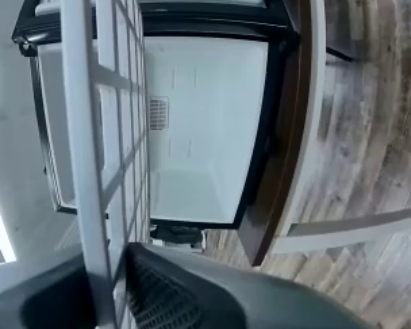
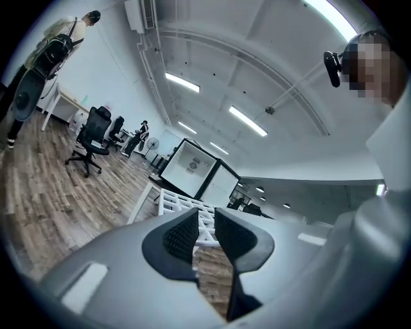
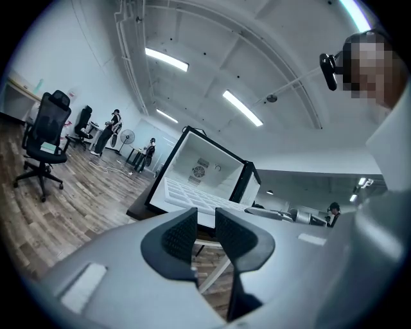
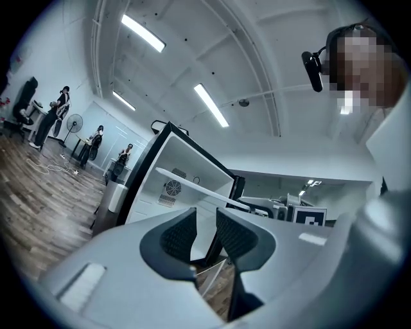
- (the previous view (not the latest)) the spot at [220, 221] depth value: 0.093 m.
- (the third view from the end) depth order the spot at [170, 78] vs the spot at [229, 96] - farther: The spot at [229, 96].
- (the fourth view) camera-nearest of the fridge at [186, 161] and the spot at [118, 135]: The fridge at [186, 161].
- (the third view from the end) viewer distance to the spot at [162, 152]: 5.098 m.
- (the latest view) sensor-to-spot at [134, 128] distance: 3.781 m.
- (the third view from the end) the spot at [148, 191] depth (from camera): 0.785 m.
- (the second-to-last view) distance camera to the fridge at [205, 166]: 0.706 m.
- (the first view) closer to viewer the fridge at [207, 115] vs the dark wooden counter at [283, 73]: The dark wooden counter.
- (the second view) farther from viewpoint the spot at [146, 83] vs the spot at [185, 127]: The spot at [185, 127].
